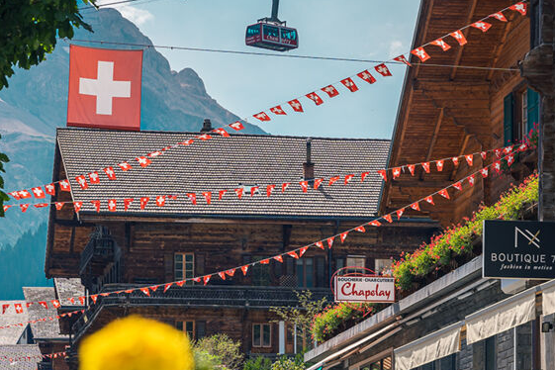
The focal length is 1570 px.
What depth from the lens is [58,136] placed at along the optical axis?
54.8 m

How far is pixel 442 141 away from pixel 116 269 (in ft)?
79.4

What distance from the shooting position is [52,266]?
61.8 m

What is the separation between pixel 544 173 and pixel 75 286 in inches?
2272

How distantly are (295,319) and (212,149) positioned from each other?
13.6 metres

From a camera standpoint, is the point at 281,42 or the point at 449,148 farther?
the point at 281,42

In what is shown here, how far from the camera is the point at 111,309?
1982 inches

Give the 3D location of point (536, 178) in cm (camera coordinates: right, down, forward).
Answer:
(366, -9, 2211)

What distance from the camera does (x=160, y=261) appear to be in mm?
52265

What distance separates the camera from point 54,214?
5638cm

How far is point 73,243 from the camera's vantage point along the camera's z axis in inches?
2336

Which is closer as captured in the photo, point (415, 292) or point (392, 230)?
point (415, 292)

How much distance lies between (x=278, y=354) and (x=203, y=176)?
27.8 feet

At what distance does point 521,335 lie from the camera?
76.2 ft

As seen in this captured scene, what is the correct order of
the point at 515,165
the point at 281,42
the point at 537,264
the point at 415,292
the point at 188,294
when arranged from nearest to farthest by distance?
the point at 537,264 < the point at 515,165 < the point at 415,292 < the point at 188,294 < the point at 281,42

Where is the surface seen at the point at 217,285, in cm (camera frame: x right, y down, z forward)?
(-197, 328, 5133)

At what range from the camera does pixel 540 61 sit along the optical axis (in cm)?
2155

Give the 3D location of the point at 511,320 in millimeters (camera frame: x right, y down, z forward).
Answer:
(2590, 1492, 17269)

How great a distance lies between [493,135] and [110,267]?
27.6 m

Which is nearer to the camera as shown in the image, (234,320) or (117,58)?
(117,58)

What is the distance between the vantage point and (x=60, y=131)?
5532cm

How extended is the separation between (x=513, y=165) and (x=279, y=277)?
93.2 ft

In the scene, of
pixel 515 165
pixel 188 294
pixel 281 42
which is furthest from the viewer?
pixel 281 42
